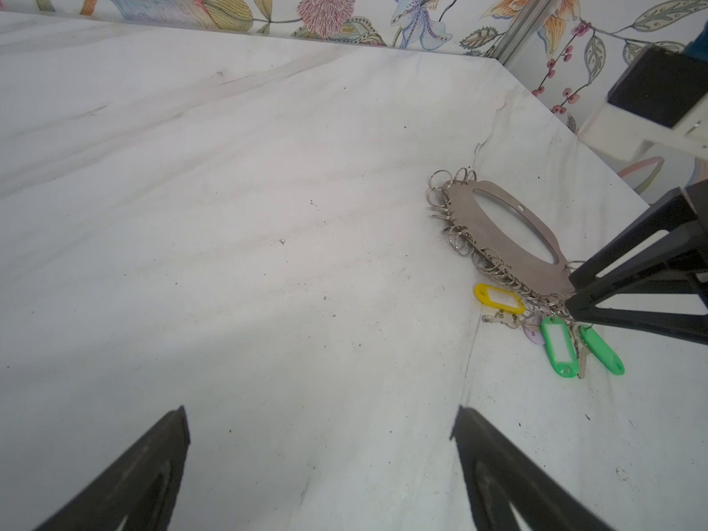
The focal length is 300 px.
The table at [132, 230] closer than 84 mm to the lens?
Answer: Nope.
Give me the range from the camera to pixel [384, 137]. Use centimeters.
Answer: 34.9 cm.
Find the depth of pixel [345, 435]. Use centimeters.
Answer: 17.8 cm.
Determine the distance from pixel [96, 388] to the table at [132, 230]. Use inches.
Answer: 3.7 in.
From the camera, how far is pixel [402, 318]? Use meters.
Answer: 0.235 m.
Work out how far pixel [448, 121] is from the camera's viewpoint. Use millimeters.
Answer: 430 mm.
